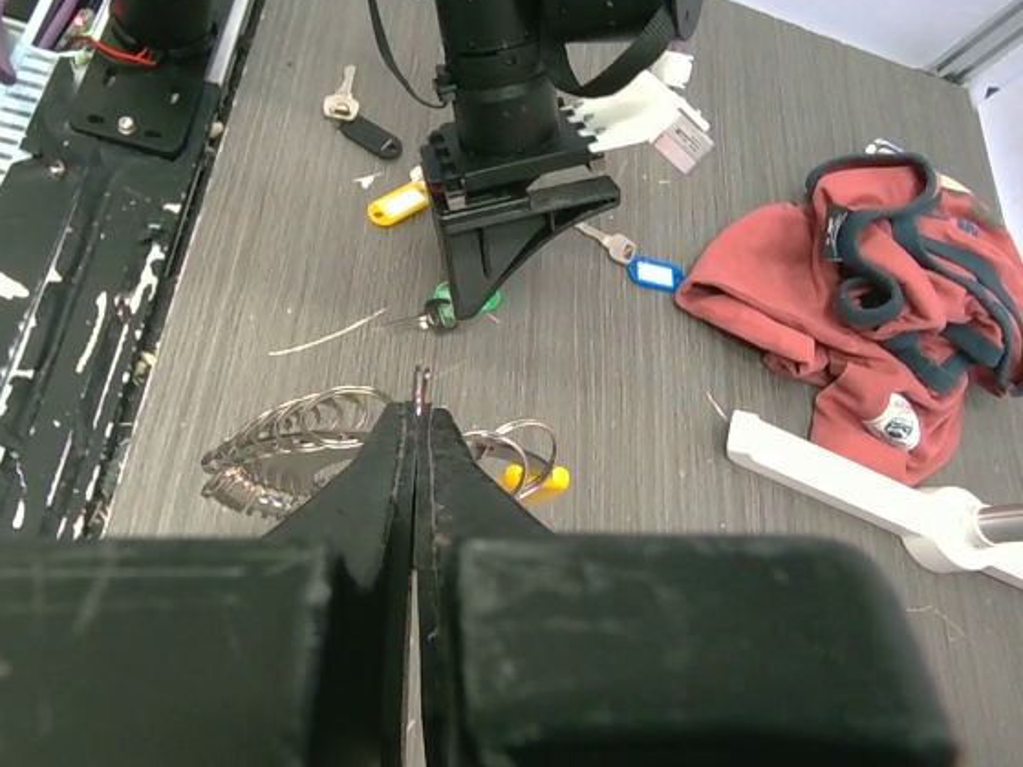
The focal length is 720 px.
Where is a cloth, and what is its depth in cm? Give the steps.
Location: (879, 291)
Edges: (781, 203), (964, 391)
Apparent span = √((964 − 781)² + (391 − 203)²) = 262 px
Physical span ≈ 19.1 cm
Distance from the camera = focal length × physical span ÷ apparent span = 720 × 19.1 ÷ 262 = 52.5 cm
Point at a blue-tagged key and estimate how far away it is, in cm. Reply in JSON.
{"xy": [654, 273], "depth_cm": 52.7}
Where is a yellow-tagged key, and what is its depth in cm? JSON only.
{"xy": [407, 200], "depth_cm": 48.7}
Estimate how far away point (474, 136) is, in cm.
37.6
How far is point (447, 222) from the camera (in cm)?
38.2
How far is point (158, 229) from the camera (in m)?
0.437
